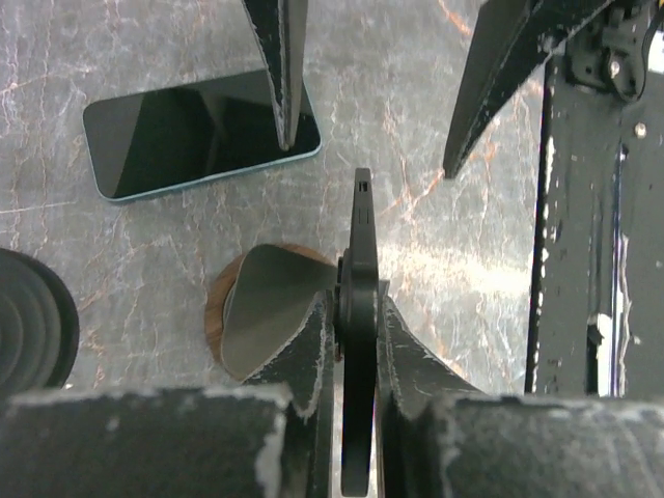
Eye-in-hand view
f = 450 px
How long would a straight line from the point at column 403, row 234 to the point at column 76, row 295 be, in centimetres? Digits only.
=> 21.0
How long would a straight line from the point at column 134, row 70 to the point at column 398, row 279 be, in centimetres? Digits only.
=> 23.1
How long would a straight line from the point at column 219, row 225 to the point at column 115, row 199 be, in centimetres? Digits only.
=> 6.4
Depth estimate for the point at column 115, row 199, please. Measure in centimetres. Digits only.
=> 29.2
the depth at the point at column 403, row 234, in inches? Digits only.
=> 12.3
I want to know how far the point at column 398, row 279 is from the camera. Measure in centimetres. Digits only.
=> 30.5
